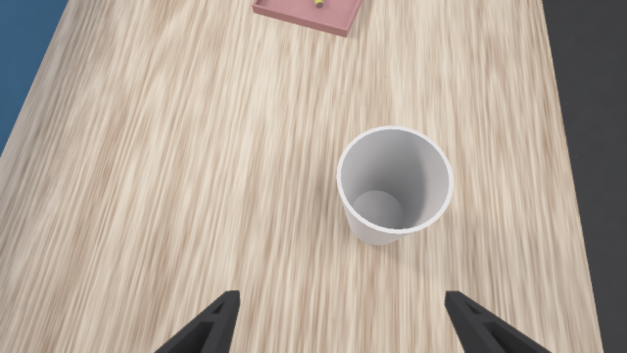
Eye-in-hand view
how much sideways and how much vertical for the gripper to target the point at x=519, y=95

right by 22.7cm / up by 3.3cm

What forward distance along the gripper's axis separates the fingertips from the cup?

23.4cm

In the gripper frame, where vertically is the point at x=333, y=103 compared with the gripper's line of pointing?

up by 2.4cm

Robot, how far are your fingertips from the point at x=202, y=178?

30.9cm

